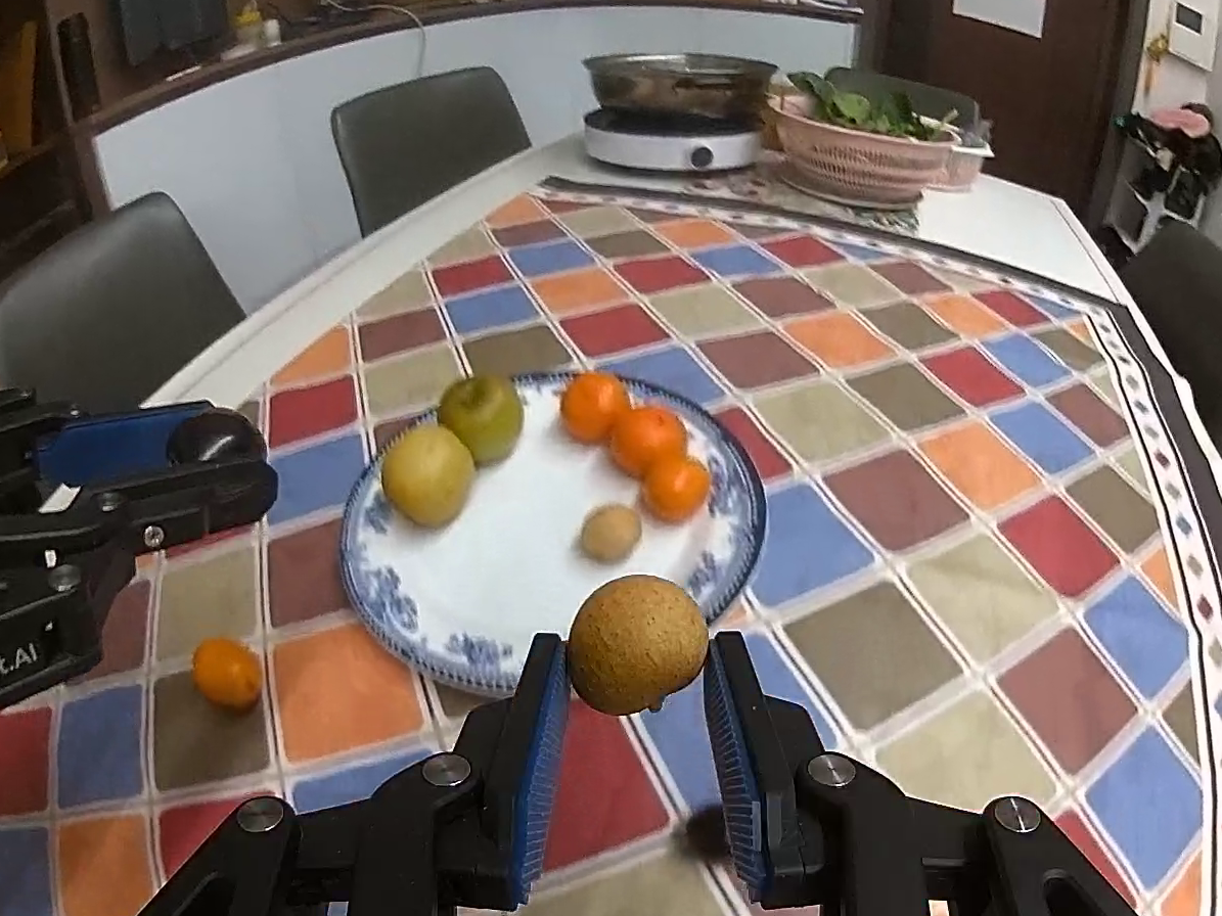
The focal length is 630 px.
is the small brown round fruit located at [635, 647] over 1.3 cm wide Yes
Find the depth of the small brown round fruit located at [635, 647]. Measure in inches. 4 in
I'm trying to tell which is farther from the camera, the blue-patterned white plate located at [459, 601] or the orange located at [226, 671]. The blue-patterned white plate
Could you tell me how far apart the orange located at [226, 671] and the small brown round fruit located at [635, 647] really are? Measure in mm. 222 mm
